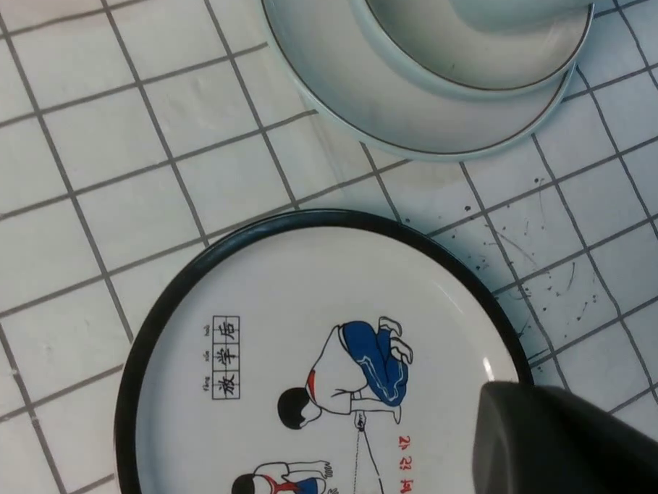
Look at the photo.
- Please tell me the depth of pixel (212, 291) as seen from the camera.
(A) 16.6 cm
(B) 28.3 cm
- B
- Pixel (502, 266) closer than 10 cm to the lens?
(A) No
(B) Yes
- A
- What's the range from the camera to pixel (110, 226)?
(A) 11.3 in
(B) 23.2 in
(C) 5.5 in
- A
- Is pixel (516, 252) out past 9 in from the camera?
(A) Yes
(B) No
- A
